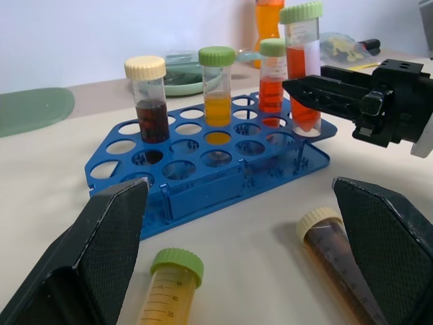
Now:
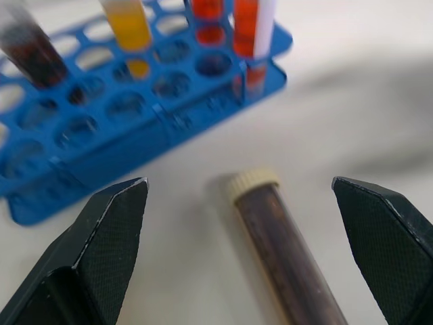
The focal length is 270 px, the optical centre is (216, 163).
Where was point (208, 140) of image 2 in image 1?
[271, 196]
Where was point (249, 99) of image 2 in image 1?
[302, 170]
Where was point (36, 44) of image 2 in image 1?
[163, 110]
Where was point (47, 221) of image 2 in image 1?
hidden
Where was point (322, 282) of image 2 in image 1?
hidden
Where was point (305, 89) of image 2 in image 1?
[346, 168]
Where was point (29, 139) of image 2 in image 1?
[142, 171]
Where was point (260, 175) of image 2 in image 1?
[325, 212]
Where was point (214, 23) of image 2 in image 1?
[277, 117]
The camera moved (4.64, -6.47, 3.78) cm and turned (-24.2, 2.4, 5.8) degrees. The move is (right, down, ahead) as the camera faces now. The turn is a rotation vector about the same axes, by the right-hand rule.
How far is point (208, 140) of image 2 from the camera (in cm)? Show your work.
In image 1: (271, 196)
Lens distortion: small
Corrected for the turn = (271, 196) rotated by (24.2, -2.4, -5.8) degrees = (258, 74)
Disparity in y = 74 − 140 = -66 px
Pixels from centre = 74 − 163 = -89 px
Depth = (focal length × move down − pixels from centre × move ahead) / disparity = (270 × (-6.47) − (-89) × 3.78) / (-66) = (-1746.9 − (-336.42)) / (-66) = -1410.48 / (-66) = 21.4 cm
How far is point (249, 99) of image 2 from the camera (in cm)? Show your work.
In image 1: (302, 170)
Lens distortion: small
Corrected for the turn = (302, 170) rotated by (24.2, -2.4, -5.8) degrees = (291, 42)
Disparity in y = 42 − 99 = -57 px
Pixels from centre = 42 − 163 = -121 px
Depth = (focal length × move down − pixels from centre × move ahead) / disparity = (270 × (-6.47) − (-121) × 3.78) / (-57) = (-1746.9 − (-457.38)) / (-57) = -1289.52 / (-57) = 22.6 cm
